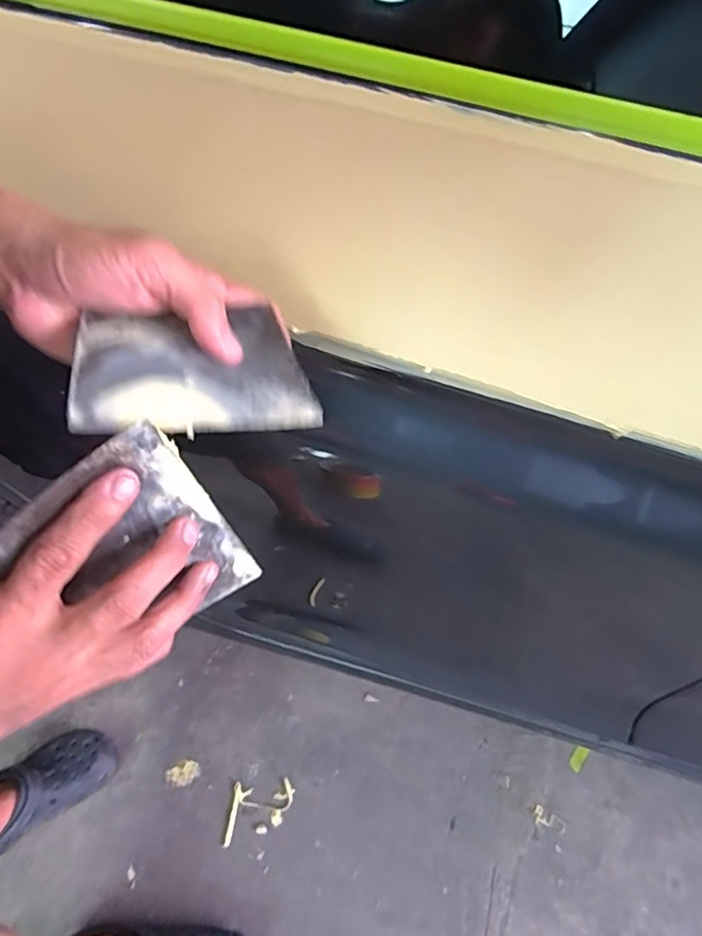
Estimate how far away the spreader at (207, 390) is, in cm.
29.5
